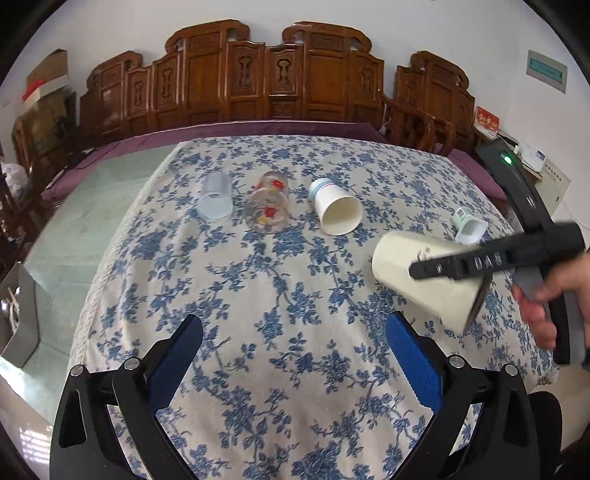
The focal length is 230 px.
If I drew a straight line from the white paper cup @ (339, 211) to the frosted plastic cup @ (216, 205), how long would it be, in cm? roughly 19.6cm
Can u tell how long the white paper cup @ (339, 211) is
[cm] roughly 9.8cm
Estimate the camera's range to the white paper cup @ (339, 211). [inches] roughly 13.1in
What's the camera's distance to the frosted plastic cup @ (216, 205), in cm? roughly 35.1cm
